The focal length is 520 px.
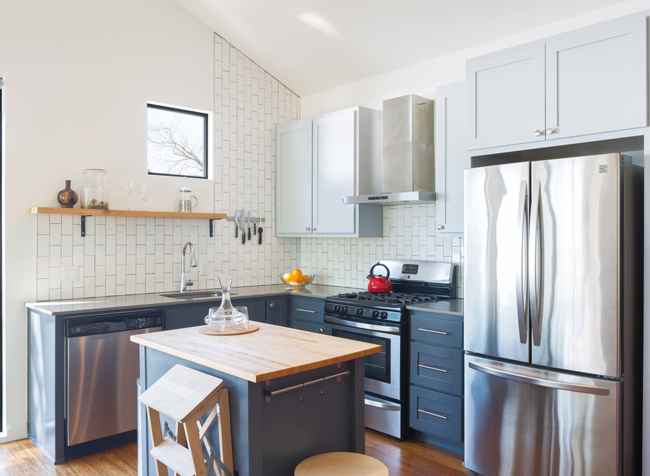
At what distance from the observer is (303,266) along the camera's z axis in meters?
5.26

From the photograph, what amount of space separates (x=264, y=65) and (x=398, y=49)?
4.65 ft

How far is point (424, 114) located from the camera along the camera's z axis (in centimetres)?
391

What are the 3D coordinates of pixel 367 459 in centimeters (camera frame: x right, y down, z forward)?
(17, 87, 206)

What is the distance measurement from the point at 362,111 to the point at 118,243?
2220 mm

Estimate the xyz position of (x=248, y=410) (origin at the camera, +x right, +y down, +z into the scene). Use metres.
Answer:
(-0.28, 0.63, 1.91)

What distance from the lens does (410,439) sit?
3.59 m

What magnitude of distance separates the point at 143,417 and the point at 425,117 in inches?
109

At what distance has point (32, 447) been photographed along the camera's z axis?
11.3ft

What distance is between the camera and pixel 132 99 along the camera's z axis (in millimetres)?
4135

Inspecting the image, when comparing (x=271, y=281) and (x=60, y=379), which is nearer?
(x=60, y=379)

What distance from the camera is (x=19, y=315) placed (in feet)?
11.7

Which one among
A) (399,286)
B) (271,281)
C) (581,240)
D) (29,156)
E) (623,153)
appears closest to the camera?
(581,240)

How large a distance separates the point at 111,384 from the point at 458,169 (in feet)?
8.96

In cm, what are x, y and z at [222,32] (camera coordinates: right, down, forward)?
(-91, -182, 465)

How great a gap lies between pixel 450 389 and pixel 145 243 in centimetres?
257

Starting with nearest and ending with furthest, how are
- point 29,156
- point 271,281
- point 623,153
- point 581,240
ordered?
point 581,240 → point 623,153 → point 29,156 → point 271,281

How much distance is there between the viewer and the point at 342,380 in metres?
2.31

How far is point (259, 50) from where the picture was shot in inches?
187

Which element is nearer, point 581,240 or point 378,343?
point 581,240

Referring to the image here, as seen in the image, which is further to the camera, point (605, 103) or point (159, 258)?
point (159, 258)

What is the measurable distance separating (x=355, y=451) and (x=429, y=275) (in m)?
1.98

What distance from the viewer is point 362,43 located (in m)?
4.20
